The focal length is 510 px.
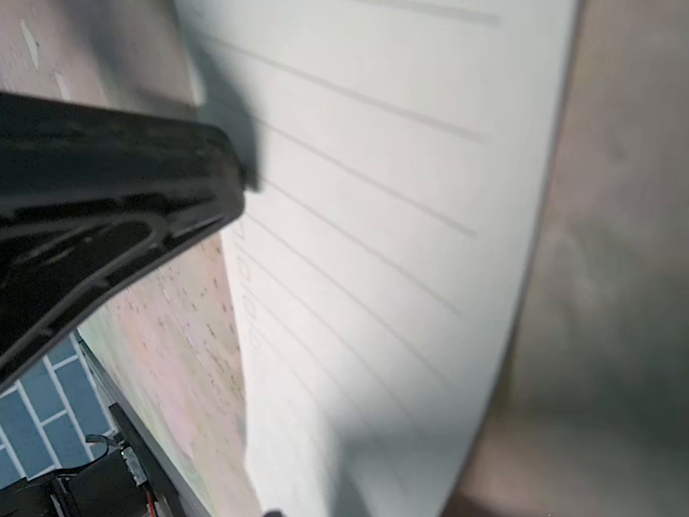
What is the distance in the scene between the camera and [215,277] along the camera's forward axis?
12.5 centimetres

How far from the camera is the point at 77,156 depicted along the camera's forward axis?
0.238 feet

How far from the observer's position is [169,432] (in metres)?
0.296

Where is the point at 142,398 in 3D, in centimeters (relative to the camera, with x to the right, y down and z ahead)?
(-14.0, 9.0, 34.7)

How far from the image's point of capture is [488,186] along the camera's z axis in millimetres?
47

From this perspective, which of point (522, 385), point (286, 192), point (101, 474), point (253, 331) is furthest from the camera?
point (101, 474)

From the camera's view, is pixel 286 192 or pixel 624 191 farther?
pixel 286 192

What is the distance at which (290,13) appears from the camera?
0.195 ft

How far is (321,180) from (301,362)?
0.042 metres

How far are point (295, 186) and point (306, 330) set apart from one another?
28mm

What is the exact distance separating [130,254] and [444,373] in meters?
0.055

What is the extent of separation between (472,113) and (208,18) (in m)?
0.051

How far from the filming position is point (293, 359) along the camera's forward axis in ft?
0.332

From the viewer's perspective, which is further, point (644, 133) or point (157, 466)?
point (157, 466)

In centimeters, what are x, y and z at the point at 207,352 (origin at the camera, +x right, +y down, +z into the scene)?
(-4.3, 2.8, 16.0)

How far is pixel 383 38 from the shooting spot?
0.049m

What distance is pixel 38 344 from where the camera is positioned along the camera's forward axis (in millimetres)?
94

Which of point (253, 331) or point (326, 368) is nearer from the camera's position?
point (326, 368)

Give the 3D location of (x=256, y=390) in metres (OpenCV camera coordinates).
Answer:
(-0.022, 0.031, 0.129)

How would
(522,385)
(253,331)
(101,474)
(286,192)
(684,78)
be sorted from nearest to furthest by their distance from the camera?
(684,78) → (522,385) → (286,192) → (253,331) → (101,474)

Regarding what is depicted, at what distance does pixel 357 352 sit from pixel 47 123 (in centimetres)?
5.8

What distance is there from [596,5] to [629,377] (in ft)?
0.090

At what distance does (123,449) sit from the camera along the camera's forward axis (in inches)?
18.90
